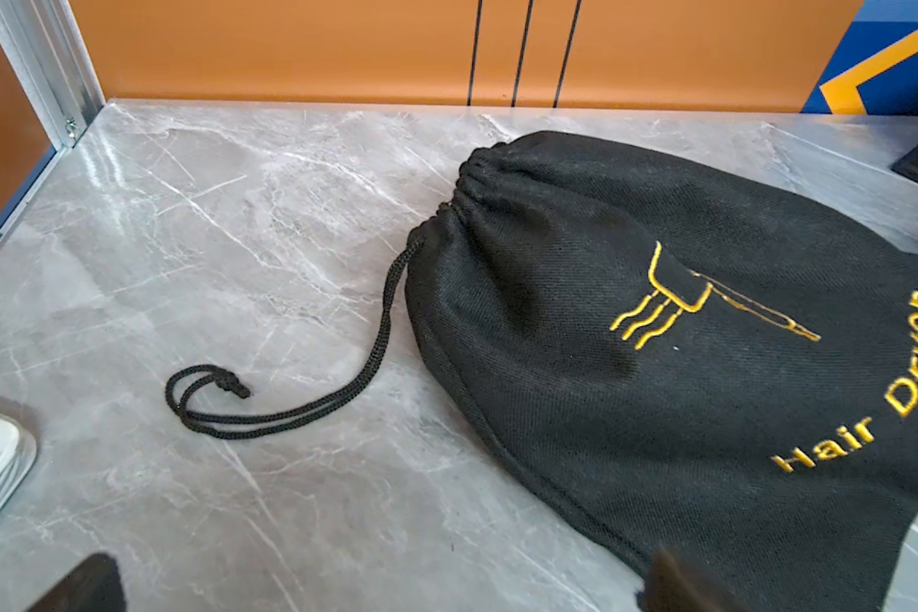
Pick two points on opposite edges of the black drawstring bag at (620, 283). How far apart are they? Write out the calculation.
Physical size ≈ 14.4 cm
Edges: (535, 493), (672, 157)
Apparent size = √((672 − 535)² + (493 − 157)²) = 363 px
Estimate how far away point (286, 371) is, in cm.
26.9
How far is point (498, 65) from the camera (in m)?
0.44
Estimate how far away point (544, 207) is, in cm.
21.5
